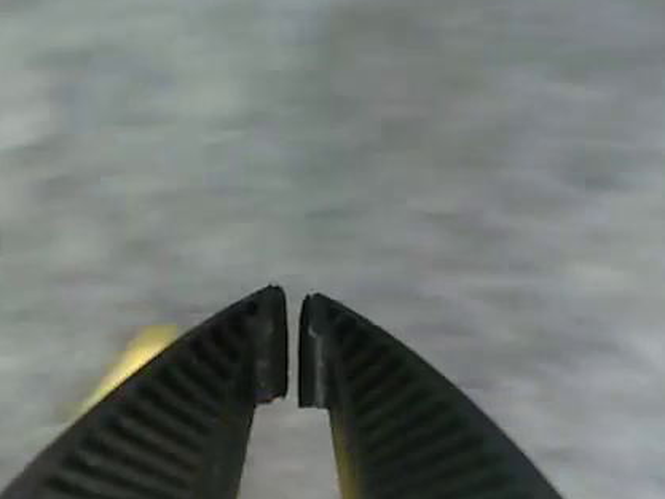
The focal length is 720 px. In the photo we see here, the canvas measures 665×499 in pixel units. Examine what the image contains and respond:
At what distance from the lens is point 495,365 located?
0.508ft

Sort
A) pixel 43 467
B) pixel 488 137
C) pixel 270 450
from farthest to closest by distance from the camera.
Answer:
1. pixel 270 450
2. pixel 488 137
3. pixel 43 467

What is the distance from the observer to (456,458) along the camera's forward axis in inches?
3.66

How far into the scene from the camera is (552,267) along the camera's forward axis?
0.482 ft

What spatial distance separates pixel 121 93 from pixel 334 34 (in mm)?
39

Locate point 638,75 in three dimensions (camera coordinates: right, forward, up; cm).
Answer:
(5.7, 13.3, 3.2)

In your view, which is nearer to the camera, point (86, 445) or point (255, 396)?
point (86, 445)

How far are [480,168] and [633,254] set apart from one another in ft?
0.122

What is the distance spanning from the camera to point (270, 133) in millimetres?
131

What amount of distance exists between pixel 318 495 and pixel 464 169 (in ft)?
0.255

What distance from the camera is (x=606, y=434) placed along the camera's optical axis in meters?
0.163

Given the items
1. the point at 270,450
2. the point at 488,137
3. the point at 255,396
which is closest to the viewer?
the point at 255,396

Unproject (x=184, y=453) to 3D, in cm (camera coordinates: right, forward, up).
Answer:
(-1.8, 9.2, -2.5)

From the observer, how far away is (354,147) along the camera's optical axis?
13.3 cm

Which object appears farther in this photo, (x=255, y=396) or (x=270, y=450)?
(x=270, y=450)

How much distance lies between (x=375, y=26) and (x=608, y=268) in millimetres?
68

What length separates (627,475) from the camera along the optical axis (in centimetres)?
16.8

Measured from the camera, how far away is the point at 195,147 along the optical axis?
5.15 inches

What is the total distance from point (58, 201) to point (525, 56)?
90 mm

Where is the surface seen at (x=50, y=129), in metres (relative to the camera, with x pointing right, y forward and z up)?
(-0.050, 0.128, 0.021)

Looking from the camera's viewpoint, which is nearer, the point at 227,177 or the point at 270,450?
the point at 227,177

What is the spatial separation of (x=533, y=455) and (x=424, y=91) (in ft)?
0.281

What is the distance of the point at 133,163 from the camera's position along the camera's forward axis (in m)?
0.131
